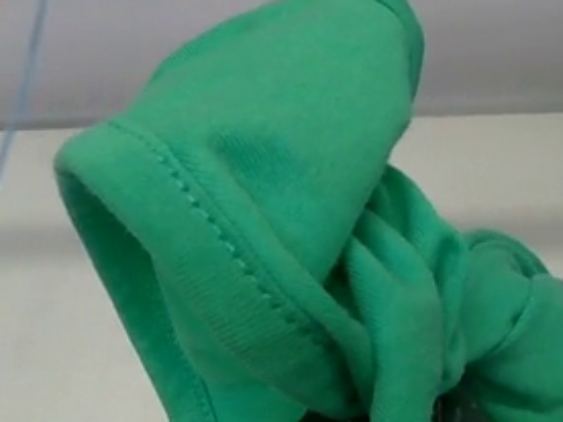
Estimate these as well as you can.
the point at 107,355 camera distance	74.5 centimeters
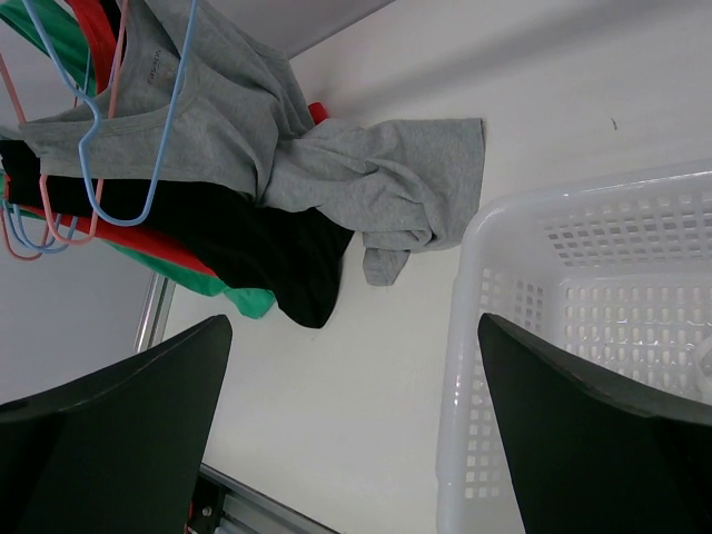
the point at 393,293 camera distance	49.4 centimeters
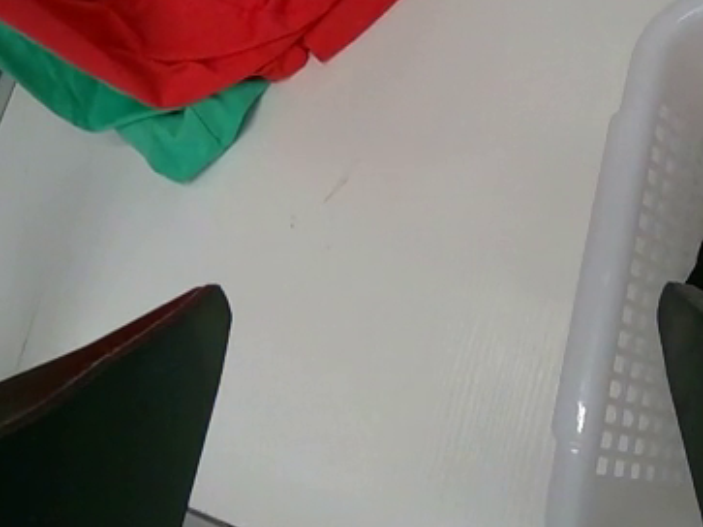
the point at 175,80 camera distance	57.6 centimeters
